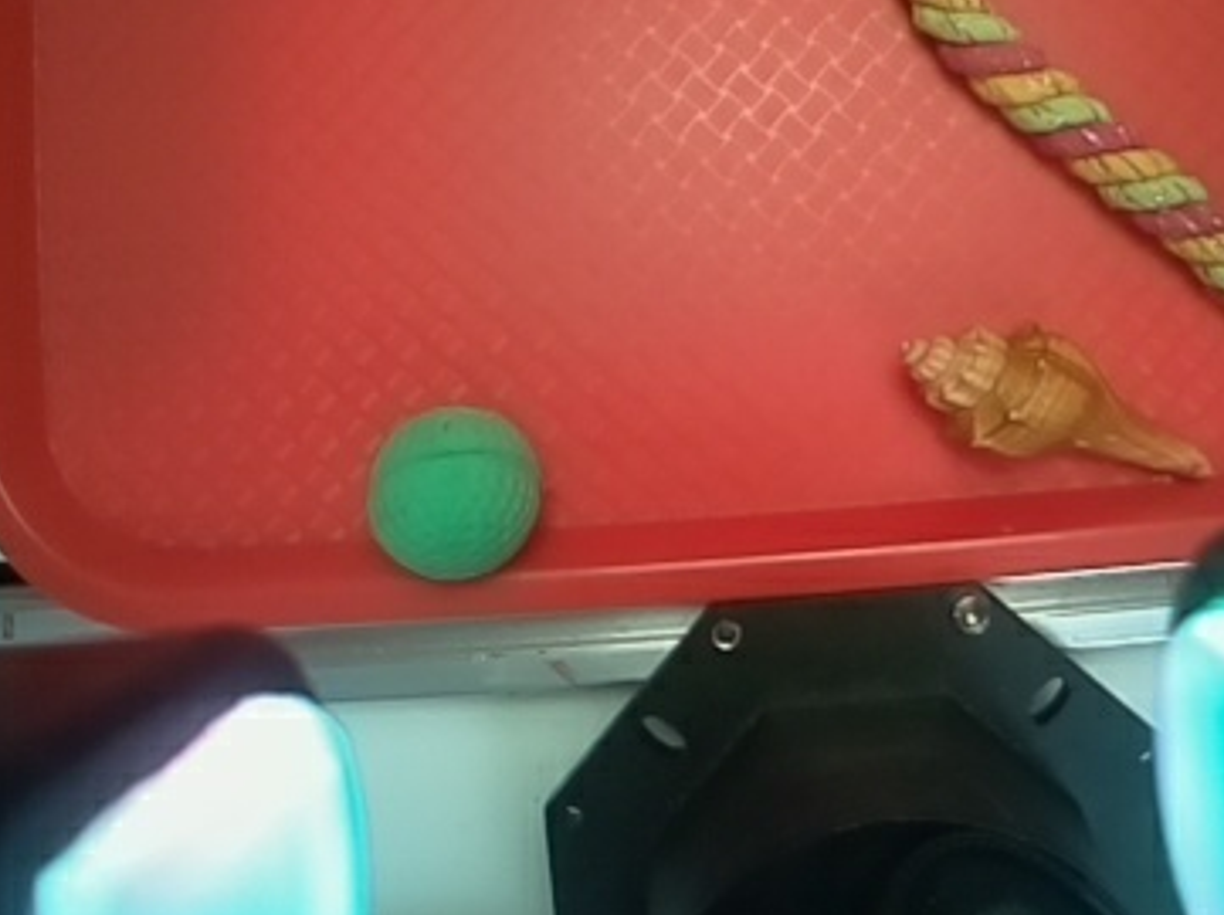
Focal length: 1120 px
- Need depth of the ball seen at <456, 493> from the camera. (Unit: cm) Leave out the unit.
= 23.9
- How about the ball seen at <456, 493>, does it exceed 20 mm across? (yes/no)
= yes
